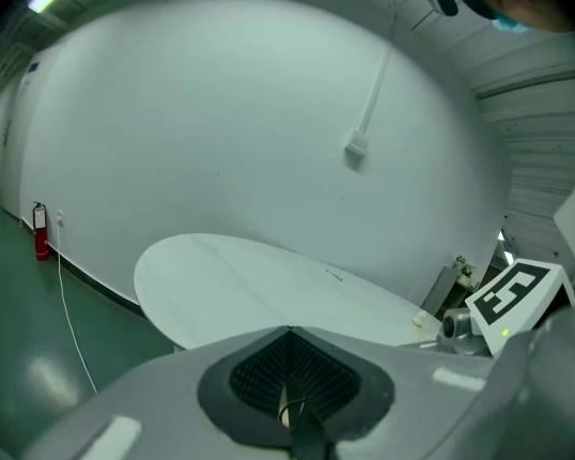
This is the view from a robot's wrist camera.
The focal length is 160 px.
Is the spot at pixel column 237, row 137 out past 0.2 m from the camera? yes
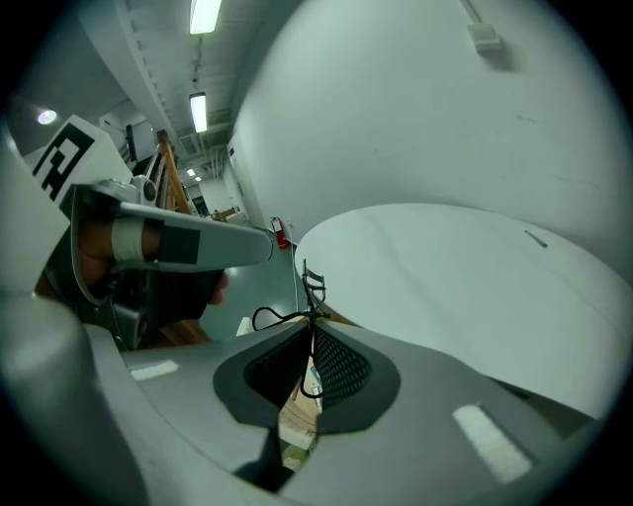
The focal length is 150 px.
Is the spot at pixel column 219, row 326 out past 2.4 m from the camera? no
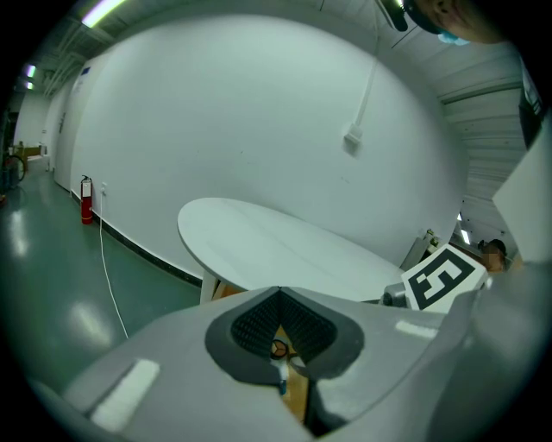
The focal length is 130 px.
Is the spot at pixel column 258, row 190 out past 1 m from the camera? no
